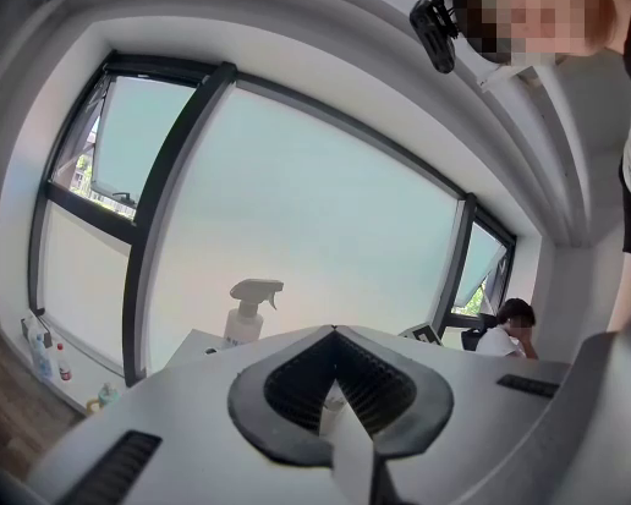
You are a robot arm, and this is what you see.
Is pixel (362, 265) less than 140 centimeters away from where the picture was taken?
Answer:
yes
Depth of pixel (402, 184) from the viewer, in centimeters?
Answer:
92.6 centimeters.
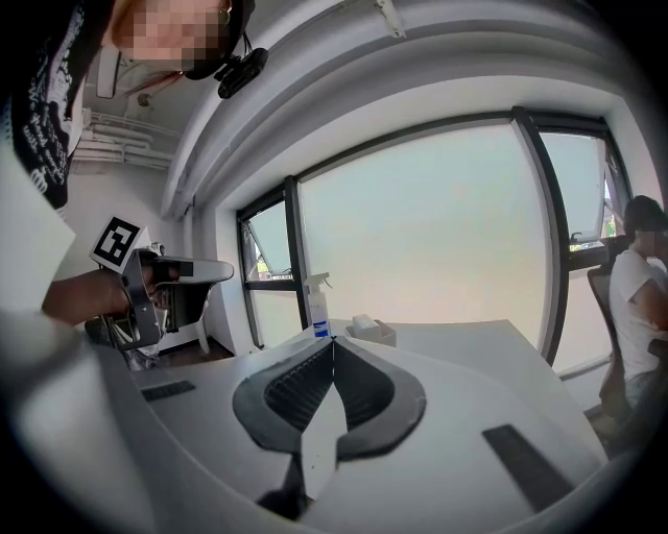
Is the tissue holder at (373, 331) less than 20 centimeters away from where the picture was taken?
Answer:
no
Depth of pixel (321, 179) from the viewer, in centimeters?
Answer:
111.2 centimeters.
